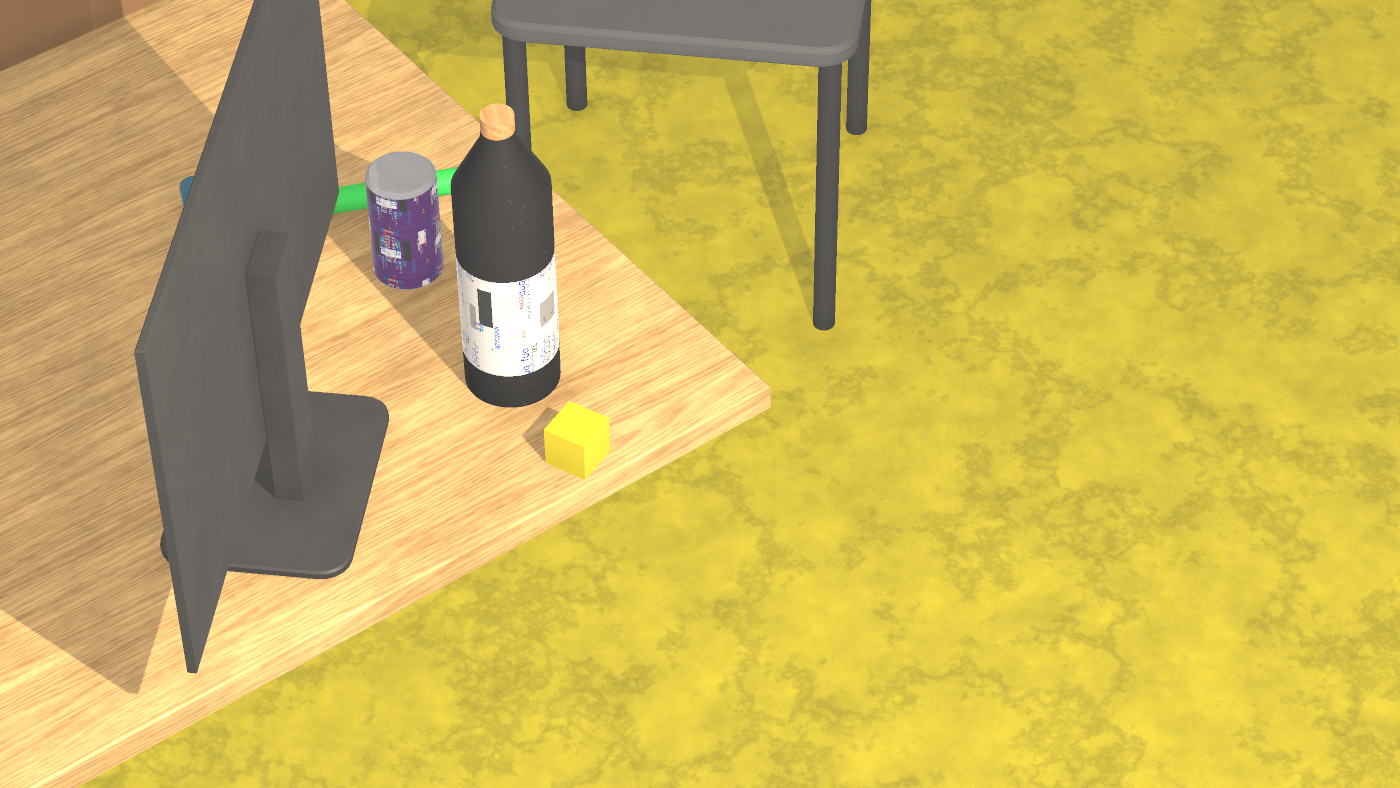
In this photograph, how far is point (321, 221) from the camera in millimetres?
3250

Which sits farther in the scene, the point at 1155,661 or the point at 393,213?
the point at 1155,661

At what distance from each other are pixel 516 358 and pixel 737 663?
1.007 meters

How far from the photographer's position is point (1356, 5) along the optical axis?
4963 millimetres

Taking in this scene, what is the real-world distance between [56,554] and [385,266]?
431 millimetres

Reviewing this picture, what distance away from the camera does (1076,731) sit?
13.266ft

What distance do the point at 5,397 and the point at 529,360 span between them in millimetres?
484

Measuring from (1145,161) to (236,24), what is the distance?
1.534 meters

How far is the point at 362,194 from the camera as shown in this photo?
11.190 ft

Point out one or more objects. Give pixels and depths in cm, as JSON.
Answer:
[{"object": "bottle", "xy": [506, 266], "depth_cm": 311.5}, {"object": "cube", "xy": [577, 440], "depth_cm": 314.9}]

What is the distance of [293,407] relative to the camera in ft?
10.063

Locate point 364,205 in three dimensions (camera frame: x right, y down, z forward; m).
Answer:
(-0.321, -0.181, 3.416)

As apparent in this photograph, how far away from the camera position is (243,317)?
9.729 ft

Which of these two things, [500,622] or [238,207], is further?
[500,622]

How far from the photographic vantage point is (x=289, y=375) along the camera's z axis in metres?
3.040

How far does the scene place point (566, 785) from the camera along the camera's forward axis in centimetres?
399.3

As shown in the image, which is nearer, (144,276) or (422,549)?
(422,549)

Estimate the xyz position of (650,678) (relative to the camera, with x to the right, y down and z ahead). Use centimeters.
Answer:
(-5.7, 32.7, 410.4)
